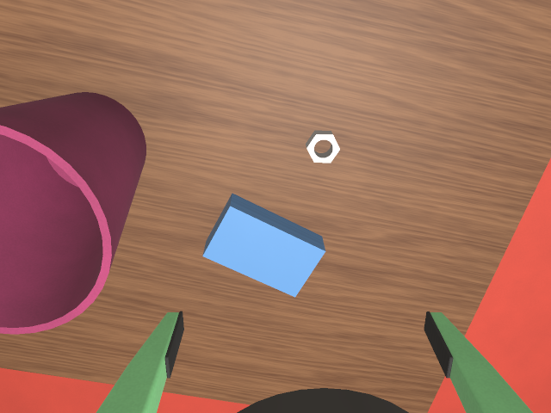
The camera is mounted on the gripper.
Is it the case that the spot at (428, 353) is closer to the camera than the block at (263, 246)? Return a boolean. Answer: false
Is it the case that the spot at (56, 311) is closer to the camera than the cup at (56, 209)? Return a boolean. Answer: true
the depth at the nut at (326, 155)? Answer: 26.2 cm
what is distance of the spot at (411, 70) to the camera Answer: 25.0 cm
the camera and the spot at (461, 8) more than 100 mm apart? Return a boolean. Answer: true
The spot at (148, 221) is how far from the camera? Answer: 28.3 cm
